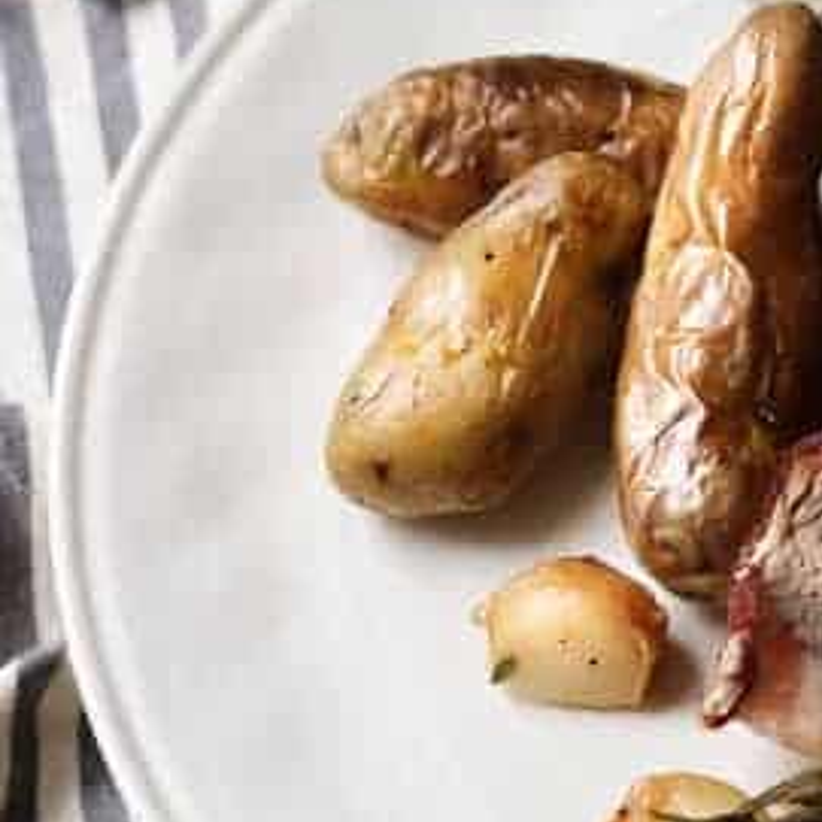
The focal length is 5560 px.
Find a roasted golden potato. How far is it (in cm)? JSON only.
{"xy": [729, 301], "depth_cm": 74.1}
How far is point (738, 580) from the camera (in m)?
0.729
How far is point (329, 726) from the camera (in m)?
0.750
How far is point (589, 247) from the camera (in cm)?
75.7
